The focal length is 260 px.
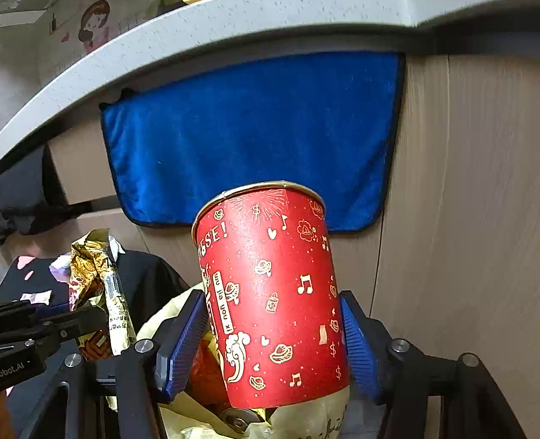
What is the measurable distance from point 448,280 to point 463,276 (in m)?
0.034

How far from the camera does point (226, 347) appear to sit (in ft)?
0.290

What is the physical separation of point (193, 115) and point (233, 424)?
0.364m

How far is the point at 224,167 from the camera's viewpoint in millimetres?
298

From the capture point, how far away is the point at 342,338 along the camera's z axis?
9.3cm

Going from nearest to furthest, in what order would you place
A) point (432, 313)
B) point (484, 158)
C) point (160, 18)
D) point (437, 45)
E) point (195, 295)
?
point (195, 295), point (484, 158), point (437, 45), point (160, 18), point (432, 313)

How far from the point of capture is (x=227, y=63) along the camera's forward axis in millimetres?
246

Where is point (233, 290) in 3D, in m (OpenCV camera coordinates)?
(-0.013, 0.026, 0.092)

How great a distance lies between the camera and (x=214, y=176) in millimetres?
305

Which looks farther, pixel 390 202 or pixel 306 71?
pixel 390 202

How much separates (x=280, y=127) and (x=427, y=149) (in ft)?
0.547

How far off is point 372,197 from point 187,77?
10.25 inches

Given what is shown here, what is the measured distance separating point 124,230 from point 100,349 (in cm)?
27.7

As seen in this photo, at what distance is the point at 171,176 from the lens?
1.017 feet

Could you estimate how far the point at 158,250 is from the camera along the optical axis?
39.2cm

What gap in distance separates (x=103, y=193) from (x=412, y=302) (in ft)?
1.654

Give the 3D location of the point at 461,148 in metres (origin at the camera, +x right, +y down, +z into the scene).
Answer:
(0.169, -0.065, 0.176)

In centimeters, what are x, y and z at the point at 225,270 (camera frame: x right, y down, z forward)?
(-1.7, 1.9, 9.5)

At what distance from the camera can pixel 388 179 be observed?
28.1 centimetres

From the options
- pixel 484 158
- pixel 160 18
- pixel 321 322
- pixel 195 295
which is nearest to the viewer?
pixel 321 322

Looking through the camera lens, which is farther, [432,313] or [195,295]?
[432,313]

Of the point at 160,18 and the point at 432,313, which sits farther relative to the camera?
the point at 432,313

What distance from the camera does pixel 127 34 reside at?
0.667ft
